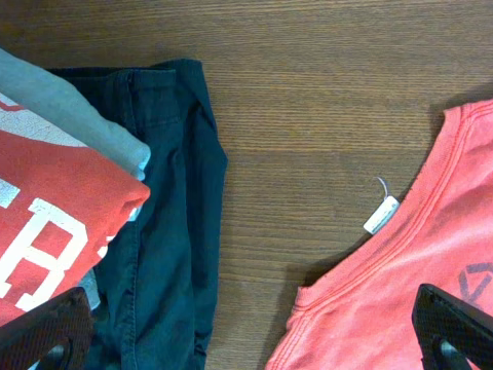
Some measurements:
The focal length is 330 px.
The sideways and vertical offset from the gripper's axis to the thin grey garment at [29, 85] is 0.137 metres left and 0.039 metres up.
Moving straight along its axis, the tool tip reaches the level of the dark navy garment at [156, 270] after 0.105 metres.
To be in line with the white tag at [387, 209], the fingertips should slide 0.101 metres right.
